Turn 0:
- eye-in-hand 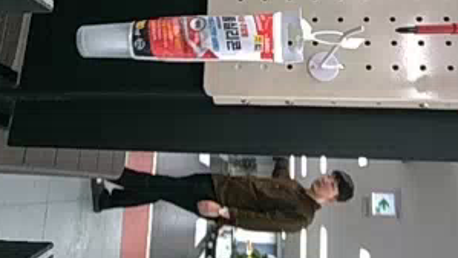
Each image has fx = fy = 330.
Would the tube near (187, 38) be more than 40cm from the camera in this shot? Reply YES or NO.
NO
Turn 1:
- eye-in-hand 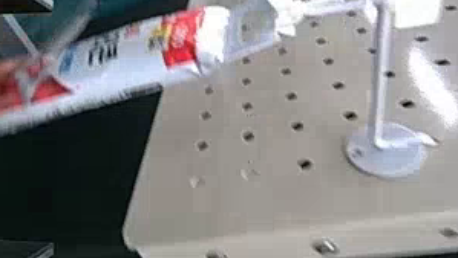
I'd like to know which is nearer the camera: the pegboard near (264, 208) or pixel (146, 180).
The pegboard near (264, 208) is closest.
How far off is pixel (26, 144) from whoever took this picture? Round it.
It's about 31cm away.
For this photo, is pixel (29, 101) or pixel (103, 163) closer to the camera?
Pixel (29, 101) sits closer.
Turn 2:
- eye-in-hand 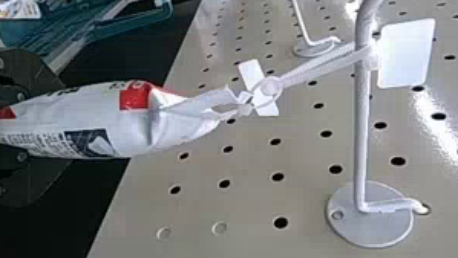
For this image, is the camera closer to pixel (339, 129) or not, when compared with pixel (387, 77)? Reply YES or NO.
NO
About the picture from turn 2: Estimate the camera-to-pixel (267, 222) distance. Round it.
Looks like 16cm.
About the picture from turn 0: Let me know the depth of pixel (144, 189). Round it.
Pixel (144, 189) sits about 222cm away.
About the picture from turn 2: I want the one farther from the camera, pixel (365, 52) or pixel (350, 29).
Pixel (350, 29) sits farther back.
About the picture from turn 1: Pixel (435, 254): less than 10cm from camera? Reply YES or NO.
NO
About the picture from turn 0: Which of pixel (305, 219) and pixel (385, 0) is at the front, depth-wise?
I'd say pixel (385, 0).
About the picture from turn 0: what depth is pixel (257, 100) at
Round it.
Close to 39cm.
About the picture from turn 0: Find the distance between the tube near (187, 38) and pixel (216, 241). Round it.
Best guess: 583cm.
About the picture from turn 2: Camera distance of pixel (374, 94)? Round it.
The depth is 21cm.
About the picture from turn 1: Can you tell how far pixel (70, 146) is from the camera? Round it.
28cm, roughly.
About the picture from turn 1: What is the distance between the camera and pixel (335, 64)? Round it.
Maybe 23cm.
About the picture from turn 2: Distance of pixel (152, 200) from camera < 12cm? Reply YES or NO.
NO
